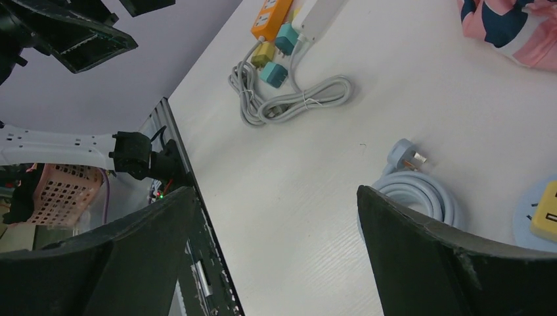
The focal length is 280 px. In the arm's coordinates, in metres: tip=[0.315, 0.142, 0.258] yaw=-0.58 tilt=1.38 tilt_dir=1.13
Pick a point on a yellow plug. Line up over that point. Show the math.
Yellow plug: at (544, 220)
Going straight down, the gripper lands at: (401, 247)
Offset right in the image ≈ 0.122 m
Offset up in the image ≈ 0.001 m
Image right, in the arm's axes = (cos(yaw), sin(yaw)) = (cos(-0.58), sin(-0.58)) = (0.836, -0.548)
Image up, in the arm's axes = (-sin(yaw), cos(yaw)) = (0.548, 0.836)
Move = offset right × image right + offset up × image up = 0.122 × (0.836, -0.548) + 0.001 × (0.548, 0.836) = (0.103, -0.066) m
Target = tip + move = (0.315, 0.142) + (0.103, -0.066) = (0.418, 0.076) m
Length of the move = √(0.103² + (-0.066)²) = 0.122 m
Already lined up (within 0.02 m)? 0.122 ≥ 0.02, so no
